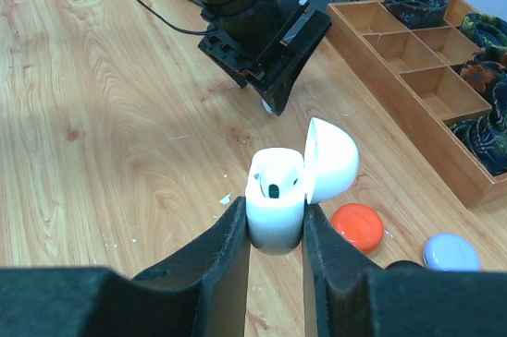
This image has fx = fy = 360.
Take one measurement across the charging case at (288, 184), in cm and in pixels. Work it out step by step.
Actual size: about 4.8 cm
Edge pixels: (249, 229), (339, 128)
Size in the image = sqrt((339 - 249)^2 + (229 - 128)^2) = 135 px
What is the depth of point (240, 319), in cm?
11.1
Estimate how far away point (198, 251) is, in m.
0.090
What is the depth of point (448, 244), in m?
0.325
